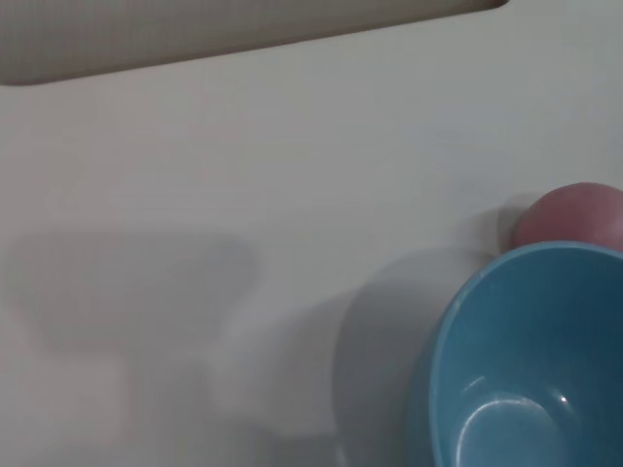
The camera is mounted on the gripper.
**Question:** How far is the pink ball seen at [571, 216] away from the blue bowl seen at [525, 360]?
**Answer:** Best guess: 72 millimeters.

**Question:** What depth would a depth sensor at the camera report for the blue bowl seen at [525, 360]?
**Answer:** 256 millimeters or so.

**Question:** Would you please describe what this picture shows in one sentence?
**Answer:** A blue bowl and a rounded pink object sit at the right side of a pale, smooth surface with soft shadows across it, and a grey-beige area runs along the top.

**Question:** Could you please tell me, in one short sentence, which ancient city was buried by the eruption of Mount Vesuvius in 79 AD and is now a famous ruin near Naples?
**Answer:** Pompeii was buried by that eruption.

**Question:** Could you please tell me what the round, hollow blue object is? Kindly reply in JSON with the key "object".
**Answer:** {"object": "bowl"}

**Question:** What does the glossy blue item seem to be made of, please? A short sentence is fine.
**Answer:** It seems to be made of smooth, shiny plastic.

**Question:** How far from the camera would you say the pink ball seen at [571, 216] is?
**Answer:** Somewhere near 276 millimeters.

